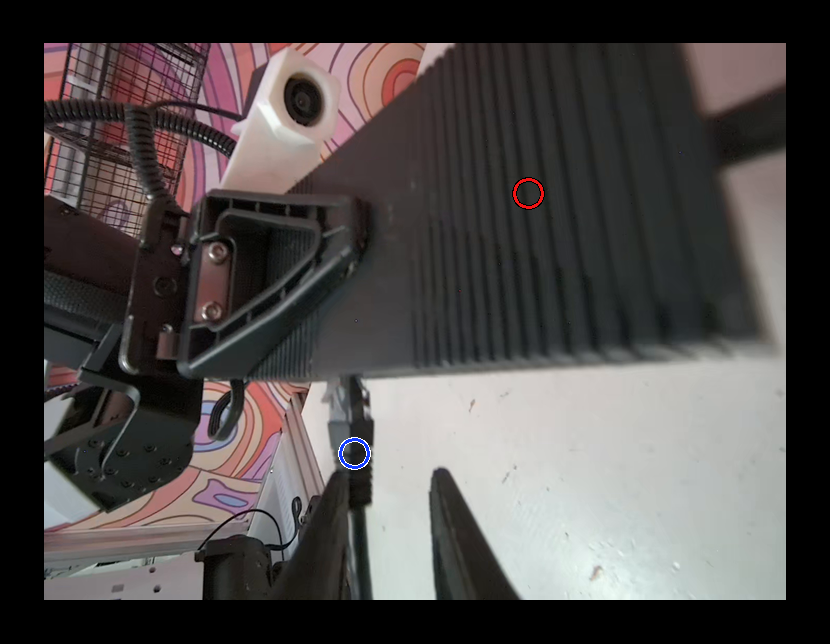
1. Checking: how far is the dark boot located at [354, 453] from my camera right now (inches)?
3.9 inches.
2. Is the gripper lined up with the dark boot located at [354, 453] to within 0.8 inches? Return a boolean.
True
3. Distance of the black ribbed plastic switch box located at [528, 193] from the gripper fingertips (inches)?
3.1 inches.
